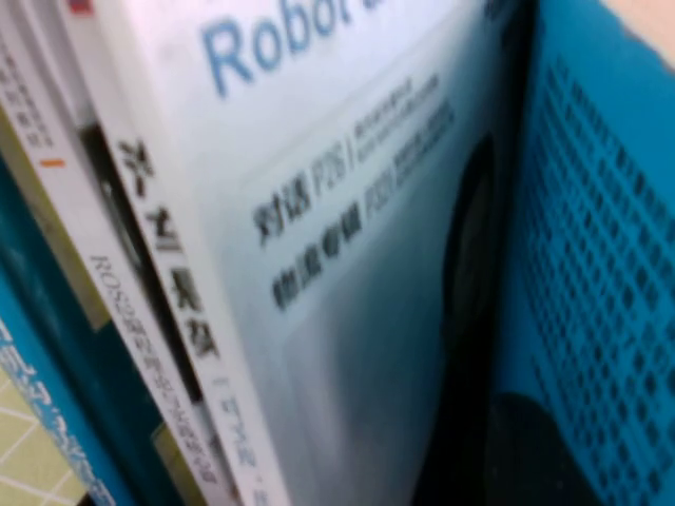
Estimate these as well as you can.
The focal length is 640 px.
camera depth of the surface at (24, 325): 13.7 cm
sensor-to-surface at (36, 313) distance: 13.8 cm
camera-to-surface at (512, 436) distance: 9.4 cm
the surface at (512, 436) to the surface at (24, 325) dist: 10.2 cm
